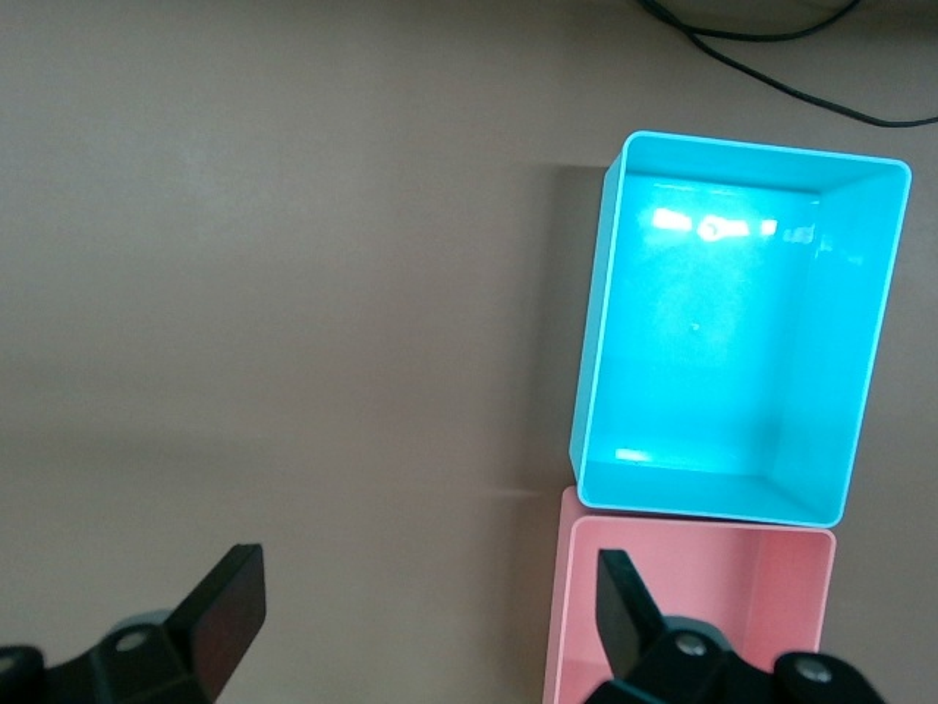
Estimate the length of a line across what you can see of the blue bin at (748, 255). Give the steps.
Physical span ~ 32.4 cm
Edge pixels: (714, 517), (761, 146)
Apparent span = sqrt((761 - 714)**2 + (517 - 146)**2) = 374 px
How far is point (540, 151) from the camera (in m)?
0.559
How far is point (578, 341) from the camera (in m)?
0.585
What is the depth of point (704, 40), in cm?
54.8
